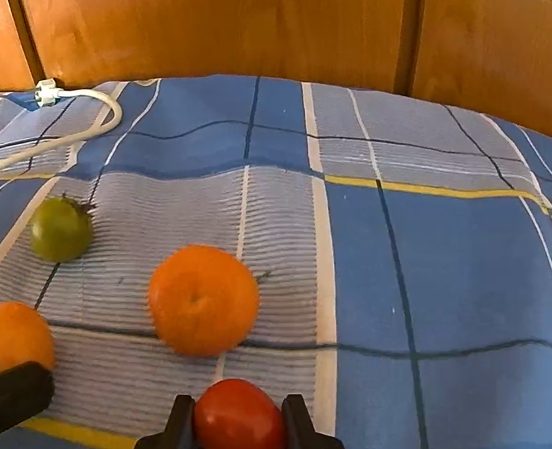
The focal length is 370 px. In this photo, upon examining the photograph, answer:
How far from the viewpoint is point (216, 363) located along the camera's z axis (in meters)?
0.127

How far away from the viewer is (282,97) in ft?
0.936

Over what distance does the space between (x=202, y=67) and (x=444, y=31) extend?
0.235 metres

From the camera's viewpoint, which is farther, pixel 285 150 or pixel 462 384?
pixel 285 150

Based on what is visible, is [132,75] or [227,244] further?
[132,75]

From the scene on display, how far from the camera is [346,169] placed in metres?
0.220

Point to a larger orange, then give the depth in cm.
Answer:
[203, 317], 11.4 cm

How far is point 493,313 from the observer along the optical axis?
14.5 cm

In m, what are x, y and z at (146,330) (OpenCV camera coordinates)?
(-0.052, 0.041, 0.137)

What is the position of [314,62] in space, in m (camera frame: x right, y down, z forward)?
(0.040, -0.157, 0.334)

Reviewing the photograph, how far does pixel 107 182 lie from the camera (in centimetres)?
20.9

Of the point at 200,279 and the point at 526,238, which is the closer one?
the point at 200,279

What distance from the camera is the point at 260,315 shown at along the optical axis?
14.3cm

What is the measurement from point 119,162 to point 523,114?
1.304ft

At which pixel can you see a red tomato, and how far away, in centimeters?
(241, 423), 9.3 centimeters

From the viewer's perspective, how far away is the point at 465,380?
0.401 ft

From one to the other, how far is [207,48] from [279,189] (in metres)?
0.211

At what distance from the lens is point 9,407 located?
82 millimetres

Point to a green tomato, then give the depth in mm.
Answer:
(61, 229), 154 mm

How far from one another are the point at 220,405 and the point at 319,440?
0.031 meters
